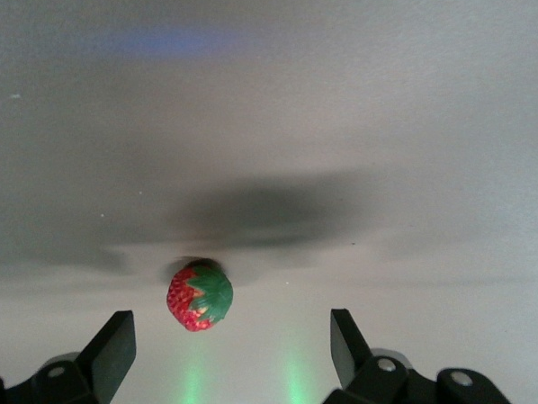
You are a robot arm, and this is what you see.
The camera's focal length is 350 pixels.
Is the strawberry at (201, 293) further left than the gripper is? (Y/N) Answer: Y.
